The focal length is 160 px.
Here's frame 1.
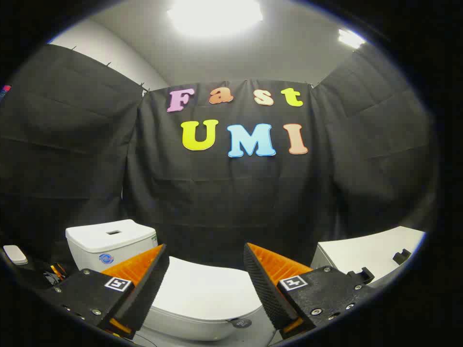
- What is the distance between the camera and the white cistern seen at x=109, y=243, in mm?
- 332 mm
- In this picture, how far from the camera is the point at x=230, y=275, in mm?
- 499 mm
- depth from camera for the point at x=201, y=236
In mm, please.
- 1104 mm
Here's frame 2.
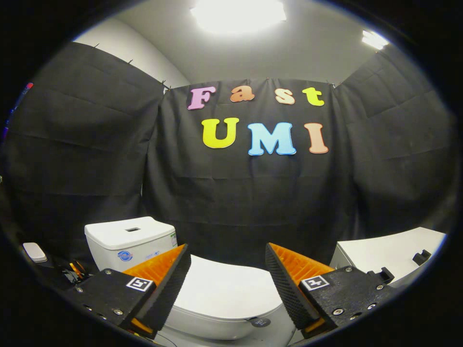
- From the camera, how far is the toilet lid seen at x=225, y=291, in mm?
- 409 mm
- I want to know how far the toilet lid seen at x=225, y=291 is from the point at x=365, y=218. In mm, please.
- 1174 mm
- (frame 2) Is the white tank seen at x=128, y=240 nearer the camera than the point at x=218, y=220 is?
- yes
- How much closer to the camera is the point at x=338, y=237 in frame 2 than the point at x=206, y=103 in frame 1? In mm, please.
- 323 mm
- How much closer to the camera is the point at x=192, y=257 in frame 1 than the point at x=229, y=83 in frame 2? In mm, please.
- 275 mm
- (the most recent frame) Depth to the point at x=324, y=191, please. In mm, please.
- 1060 mm
